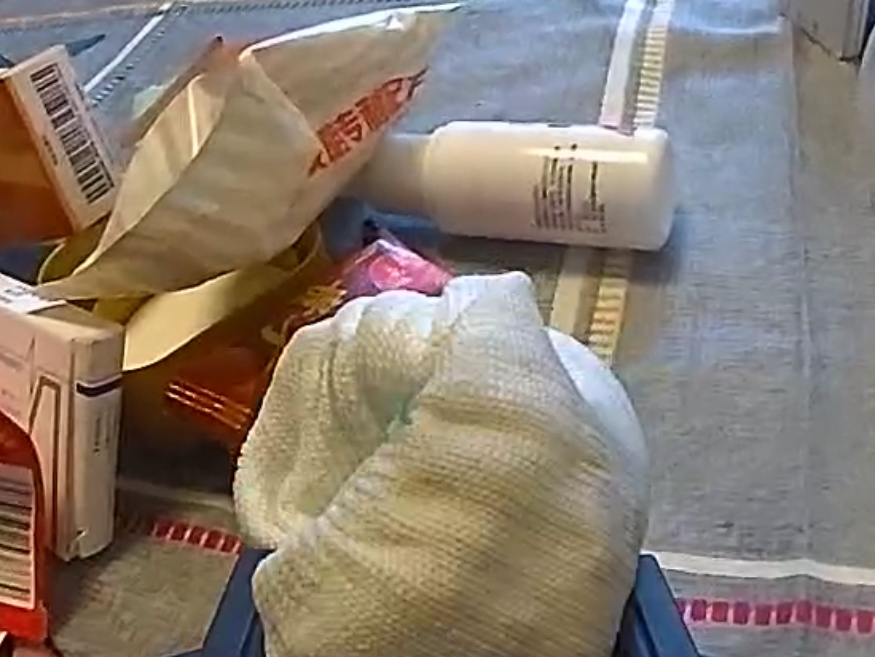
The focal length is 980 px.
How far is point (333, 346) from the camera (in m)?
0.117
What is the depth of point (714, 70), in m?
0.294
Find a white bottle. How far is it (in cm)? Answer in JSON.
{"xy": [552, 179], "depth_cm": 23.1}
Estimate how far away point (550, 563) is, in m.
0.096
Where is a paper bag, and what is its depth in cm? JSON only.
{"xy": [233, 161], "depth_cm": 18.8}
